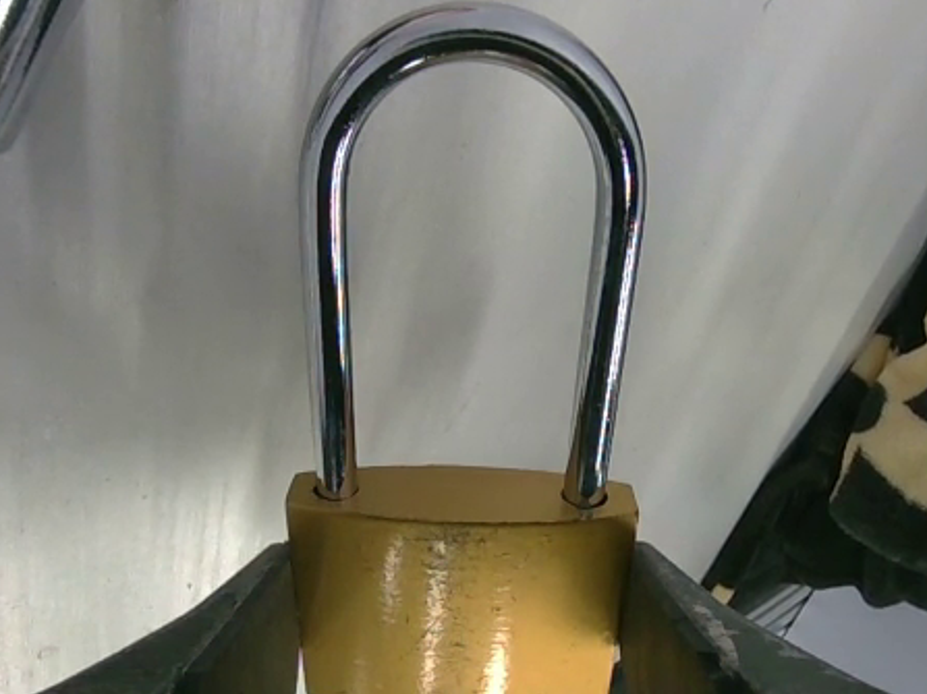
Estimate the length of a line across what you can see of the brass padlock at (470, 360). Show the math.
Real span: about 4.4 cm
Endpoints: (309, 356), (620, 364)
Span in pixels = sqrt((620 - 309)^2 + (364 - 356)^2) = 311 px
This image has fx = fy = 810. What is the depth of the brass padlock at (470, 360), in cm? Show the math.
Distance from the camera = focal length * real span / span in pixels = 810 * 4.4 / 311 = 11.5 cm
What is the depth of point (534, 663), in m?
0.130
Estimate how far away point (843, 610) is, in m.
0.682
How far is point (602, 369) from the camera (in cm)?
11.4
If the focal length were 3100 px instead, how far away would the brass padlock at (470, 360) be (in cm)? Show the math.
Distance from the camera = focal length * real span / span in pixels = 3100 * 4.4 / 311 = 43.9 cm
